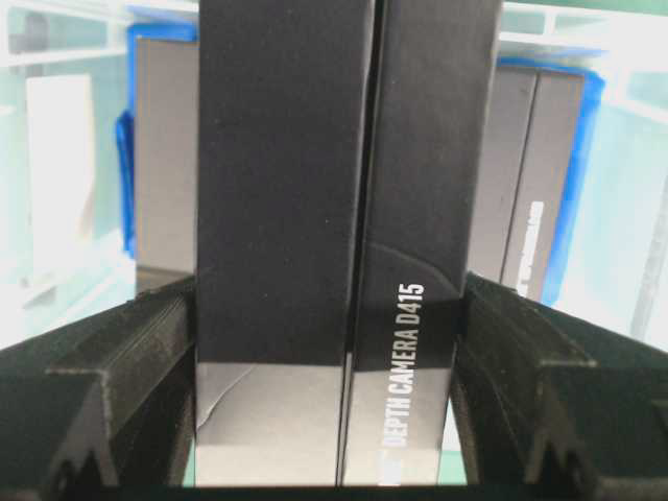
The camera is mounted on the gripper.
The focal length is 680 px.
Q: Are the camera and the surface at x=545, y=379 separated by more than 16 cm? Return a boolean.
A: false
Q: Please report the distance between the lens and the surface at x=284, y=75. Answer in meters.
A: approx. 0.109 m
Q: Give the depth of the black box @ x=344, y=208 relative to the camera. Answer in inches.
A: approx. 4.5 in
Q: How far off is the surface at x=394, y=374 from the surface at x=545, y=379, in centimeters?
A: approx. 3.8 cm
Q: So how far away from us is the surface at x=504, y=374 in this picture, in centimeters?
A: approx. 10.7 cm
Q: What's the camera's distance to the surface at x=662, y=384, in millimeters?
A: approx. 86 mm
